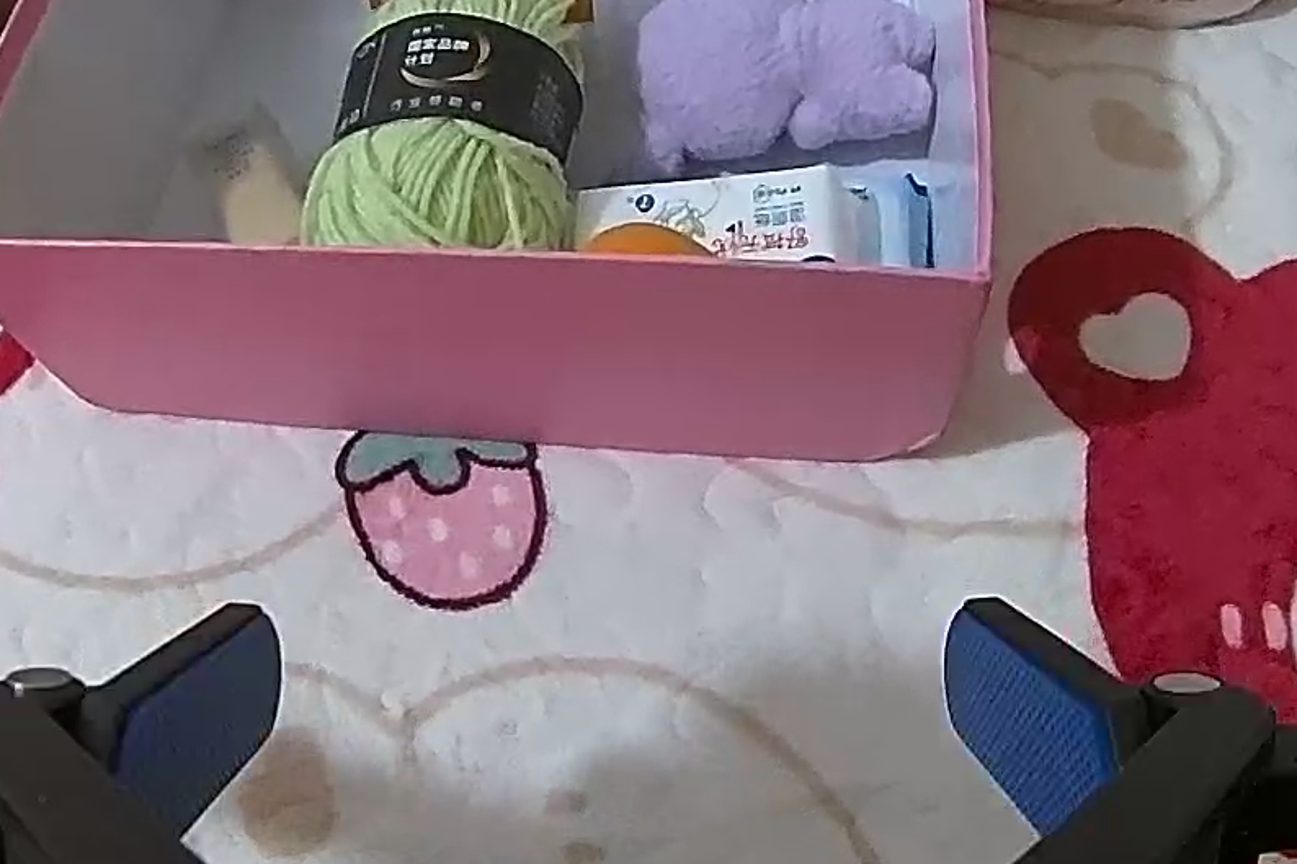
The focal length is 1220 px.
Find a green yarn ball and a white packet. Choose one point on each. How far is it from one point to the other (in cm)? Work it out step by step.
Green yarn ball: at (446, 147), depth ≈ 33.5 cm
White packet: at (732, 221), depth ≈ 35.2 cm
Offset across the image ≈ 8.3 cm
Depth offset = 35.2 − 33.5 = 1.7 cm
Total distance = √(offset across the image² + depth offset²) = √(8.3² + 1.7²) = 8.5 cm
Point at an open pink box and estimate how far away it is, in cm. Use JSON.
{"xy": [463, 343], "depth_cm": 31.2}
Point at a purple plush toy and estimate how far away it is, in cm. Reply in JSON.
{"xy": [773, 66], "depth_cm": 38.3}
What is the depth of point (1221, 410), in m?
0.339
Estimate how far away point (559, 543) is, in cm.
34.9
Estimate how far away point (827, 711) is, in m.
0.313
